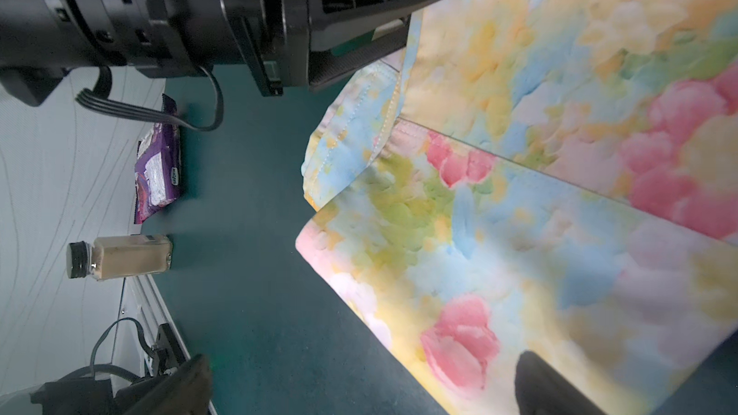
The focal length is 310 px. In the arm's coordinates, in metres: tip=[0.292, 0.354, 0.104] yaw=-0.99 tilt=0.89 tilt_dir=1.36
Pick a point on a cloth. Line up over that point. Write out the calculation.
Cloth: pixel (528, 238)
Going straight down, the gripper lands at: (451, 328)
Offset right in the image ≈ 0.033 m
Offset up in the image ≈ 0.041 m
Image right, in the arm's axes = (cos(yaw), sin(yaw)) = (cos(-0.99), sin(-0.99)) = (0.549, -0.836)
Image up, in the arm's axes = (-sin(yaw), cos(yaw)) = (0.836, 0.549)
Move = offset right * image right + offset up * image up = 0.033 * (0.549, -0.836) + 0.041 * (0.836, 0.549) = (0.052, -0.005) m
Goal = tip + move = (0.292, 0.354) + (0.052, -0.005) = (0.344, 0.349) m
Length of the move = sqrt(0.052^2 + (-0.005)^2) = 0.052 m
Lined up to begin with (within 0.02 m)? 0.052 >= 0.02, so no
